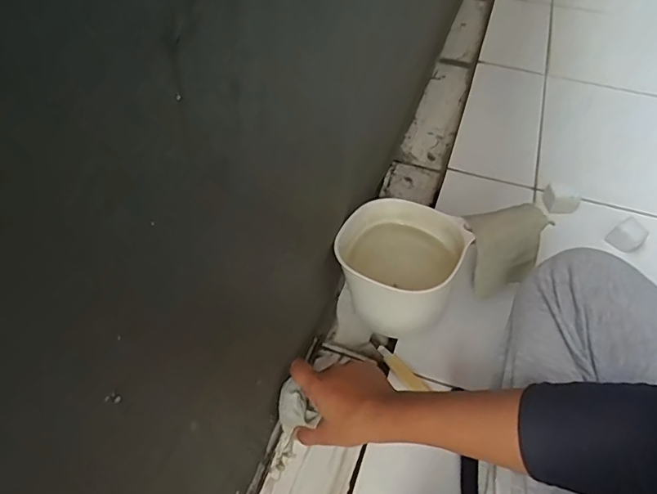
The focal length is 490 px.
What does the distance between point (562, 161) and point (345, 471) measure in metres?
0.958

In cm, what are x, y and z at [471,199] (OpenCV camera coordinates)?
(25.1, -8.4, 86.0)

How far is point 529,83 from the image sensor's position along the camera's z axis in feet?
3.359

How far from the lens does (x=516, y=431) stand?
14.10 inches

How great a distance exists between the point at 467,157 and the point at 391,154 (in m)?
0.152

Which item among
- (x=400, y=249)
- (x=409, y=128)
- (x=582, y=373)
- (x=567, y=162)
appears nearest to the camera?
(x=582, y=373)

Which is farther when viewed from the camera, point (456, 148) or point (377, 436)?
point (456, 148)

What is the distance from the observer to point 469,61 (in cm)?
108.3

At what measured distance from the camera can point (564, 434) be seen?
0.342 meters

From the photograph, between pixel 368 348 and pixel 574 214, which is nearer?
pixel 368 348

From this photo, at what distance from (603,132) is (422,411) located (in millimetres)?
939

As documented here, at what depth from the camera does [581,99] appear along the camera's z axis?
105.5 centimetres

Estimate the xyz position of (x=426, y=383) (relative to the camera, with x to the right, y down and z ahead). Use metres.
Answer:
(0.115, 0.160, 0.575)

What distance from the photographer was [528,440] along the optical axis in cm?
35.5

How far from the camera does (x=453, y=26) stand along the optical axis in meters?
1.218

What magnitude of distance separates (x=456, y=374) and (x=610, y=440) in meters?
0.256

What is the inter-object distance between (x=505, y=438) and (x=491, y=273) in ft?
0.881

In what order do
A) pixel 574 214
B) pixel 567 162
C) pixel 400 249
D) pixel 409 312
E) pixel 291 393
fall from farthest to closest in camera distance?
pixel 567 162, pixel 574 214, pixel 400 249, pixel 409 312, pixel 291 393

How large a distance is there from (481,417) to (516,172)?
53.4cm

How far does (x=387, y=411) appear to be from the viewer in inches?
16.87

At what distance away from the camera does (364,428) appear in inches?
17.31

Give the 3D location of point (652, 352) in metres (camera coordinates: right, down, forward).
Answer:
(0.263, 0.085, 0.397)

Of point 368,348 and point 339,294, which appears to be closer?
point 368,348
